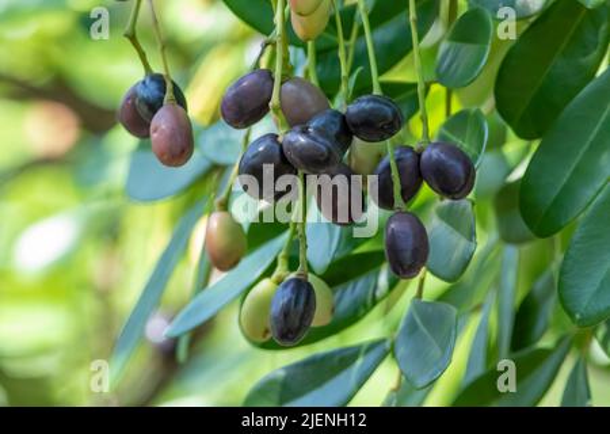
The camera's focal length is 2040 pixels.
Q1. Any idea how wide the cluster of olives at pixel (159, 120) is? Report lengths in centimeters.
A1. Roughly 1.7 cm.

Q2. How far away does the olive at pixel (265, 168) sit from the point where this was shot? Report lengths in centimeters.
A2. Roughly 52.9 cm.

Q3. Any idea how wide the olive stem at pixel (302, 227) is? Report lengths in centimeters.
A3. Roughly 0.2 cm.

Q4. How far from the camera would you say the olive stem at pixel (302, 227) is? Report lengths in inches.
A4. Roughly 21.5 in.

